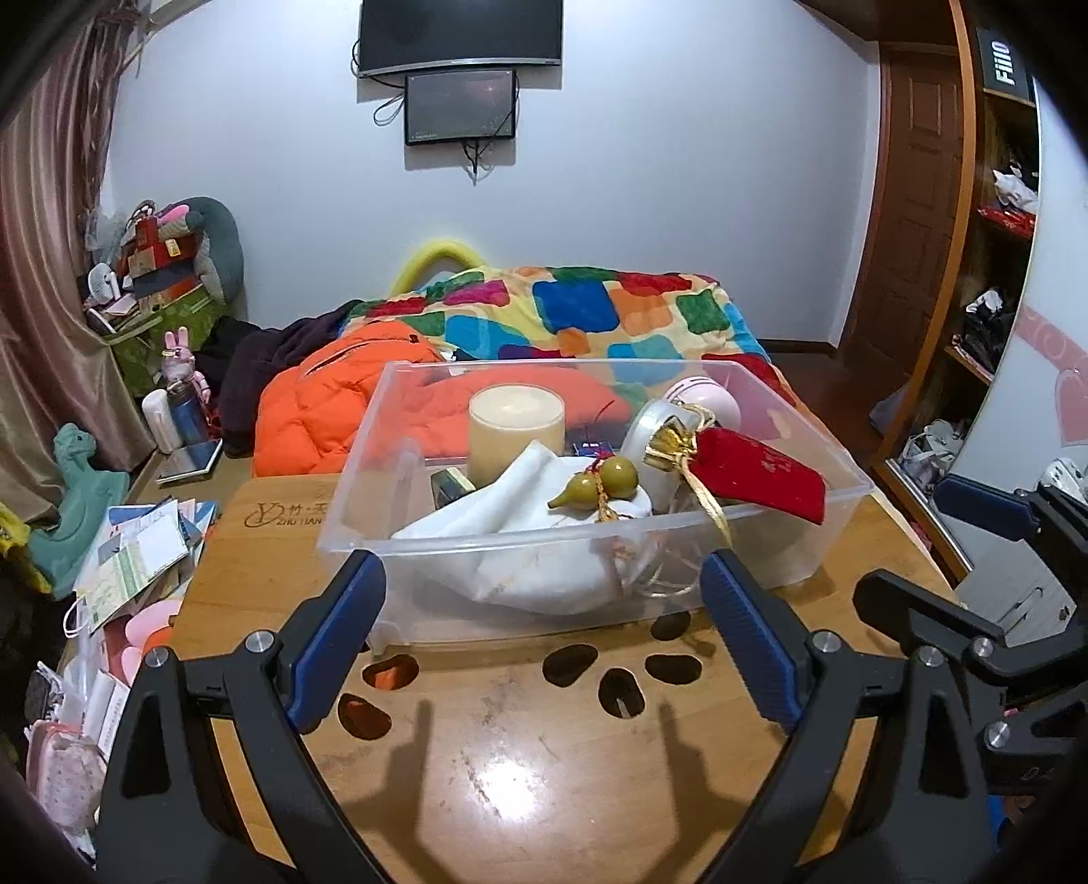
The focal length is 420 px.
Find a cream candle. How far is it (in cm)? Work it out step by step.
Pixel: (515, 429)
Edges: (467, 436), (564, 436)
Span in the image = 564 - 467 = 97 px
Real span ≈ 5.1 cm
Distance from the camera = focal length * real span / span in the image = 420 * 5.1 / 97 = 22.1 cm
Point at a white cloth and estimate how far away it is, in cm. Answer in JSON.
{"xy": [538, 506], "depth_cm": 18.6}
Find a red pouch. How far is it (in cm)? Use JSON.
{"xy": [762, 473], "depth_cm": 16.3}
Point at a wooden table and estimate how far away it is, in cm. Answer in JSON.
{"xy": [545, 762], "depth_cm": 13.1}
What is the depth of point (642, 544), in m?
0.156
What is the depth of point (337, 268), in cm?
143.9
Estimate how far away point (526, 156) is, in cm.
131.9
